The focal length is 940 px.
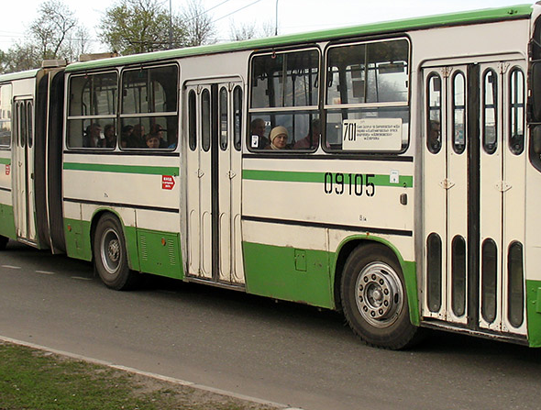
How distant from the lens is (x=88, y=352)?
8738 millimetres

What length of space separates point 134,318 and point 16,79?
635cm

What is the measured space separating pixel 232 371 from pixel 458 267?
2.09 meters

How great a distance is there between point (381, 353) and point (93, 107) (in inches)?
254

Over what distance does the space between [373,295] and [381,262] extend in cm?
34

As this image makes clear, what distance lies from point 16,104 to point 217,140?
232 inches

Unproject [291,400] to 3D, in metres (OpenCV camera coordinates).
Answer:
(0.15, 1.44, 7.00)

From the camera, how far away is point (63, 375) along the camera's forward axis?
7.22 m

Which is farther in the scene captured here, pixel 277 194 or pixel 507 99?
pixel 277 194

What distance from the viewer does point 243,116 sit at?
1030 centimetres

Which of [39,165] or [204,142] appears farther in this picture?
[39,165]

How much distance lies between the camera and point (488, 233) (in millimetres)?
7501

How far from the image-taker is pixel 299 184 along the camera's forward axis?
944 cm

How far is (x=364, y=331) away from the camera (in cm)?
879

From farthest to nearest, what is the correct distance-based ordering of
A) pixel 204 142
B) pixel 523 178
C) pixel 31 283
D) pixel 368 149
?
pixel 31 283, pixel 204 142, pixel 368 149, pixel 523 178

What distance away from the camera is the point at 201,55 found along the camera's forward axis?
36.1 feet

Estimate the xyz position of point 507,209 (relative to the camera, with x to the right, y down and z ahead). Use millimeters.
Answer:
(1877, 37, 7343)

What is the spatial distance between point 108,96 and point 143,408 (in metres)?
7.28

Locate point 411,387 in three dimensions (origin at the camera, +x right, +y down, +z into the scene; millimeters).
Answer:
(1102, 1429, 7334)

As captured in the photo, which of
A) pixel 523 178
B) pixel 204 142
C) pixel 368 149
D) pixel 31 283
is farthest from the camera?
pixel 31 283

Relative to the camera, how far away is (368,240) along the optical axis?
870cm

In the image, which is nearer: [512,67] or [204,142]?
[512,67]

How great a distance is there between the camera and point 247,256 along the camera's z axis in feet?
33.6
